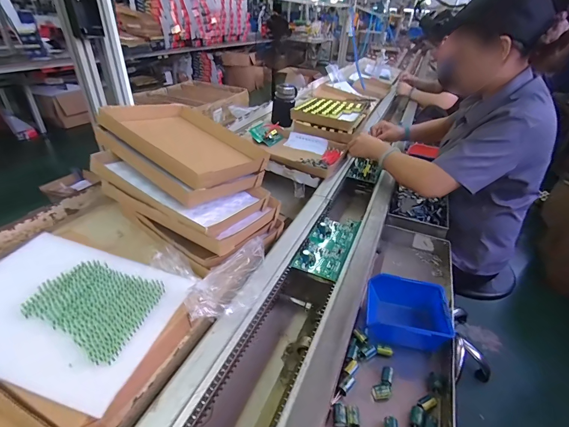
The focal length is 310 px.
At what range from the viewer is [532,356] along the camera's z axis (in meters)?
1.388

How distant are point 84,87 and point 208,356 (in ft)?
2.916

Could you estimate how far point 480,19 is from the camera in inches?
30.38

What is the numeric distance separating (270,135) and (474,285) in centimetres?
86.3

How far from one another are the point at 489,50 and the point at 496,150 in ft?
0.825

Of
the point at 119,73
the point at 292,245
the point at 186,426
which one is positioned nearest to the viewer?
the point at 186,426

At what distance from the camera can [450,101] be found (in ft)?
5.981

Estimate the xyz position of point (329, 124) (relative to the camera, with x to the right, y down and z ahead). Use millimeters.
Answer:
(167, -332, 1145)

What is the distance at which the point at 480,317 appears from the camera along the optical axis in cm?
149.3

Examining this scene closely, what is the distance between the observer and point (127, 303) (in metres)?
0.468

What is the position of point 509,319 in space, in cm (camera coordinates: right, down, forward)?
(107.7, 50.5, 147.2)

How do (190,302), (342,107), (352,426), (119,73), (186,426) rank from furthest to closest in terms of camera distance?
(342,107), (119,73), (190,302), (352,426), (186,426)

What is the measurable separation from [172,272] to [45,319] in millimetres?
181

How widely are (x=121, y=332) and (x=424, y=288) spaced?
515 millimetres

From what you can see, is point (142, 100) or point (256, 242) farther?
point (142, 100)

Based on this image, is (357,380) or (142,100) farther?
(142,100)

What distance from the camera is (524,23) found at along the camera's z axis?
2.305 ft

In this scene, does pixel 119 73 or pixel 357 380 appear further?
pixel 119 73

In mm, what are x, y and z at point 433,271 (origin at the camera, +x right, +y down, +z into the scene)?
(346, 133, 713)

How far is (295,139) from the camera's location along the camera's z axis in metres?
1.193

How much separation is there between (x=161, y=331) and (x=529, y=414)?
4.923 feet

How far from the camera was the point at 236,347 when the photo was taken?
0.465 metres

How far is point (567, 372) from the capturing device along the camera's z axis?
1.344 m
